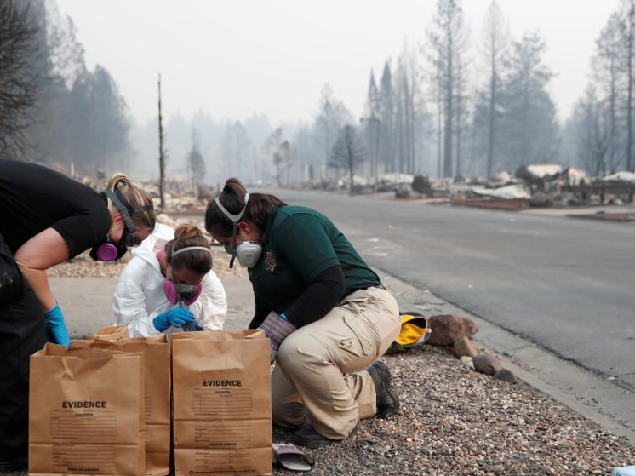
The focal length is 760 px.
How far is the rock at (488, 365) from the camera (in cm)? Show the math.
Edge pixels: (473, 364), (500, 364)
Real span ~ 20.1 cm
Span in the image = 500 - 473 = 27 px
Depth = focal length * real span / span in the image = 760 * 20.1 / 27 = 565.8 cm
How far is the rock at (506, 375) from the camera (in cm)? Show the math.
Edge pixels: (493, 376), (517, 382)
Real span ~ 17.4 cm
Span in the image = sqrt((517 - 493)**2 + (382 - 376)**2) = 25 px
Depth = focal length * real span / span in the image = 760 * 17.4 / 25 = 529.0 cm
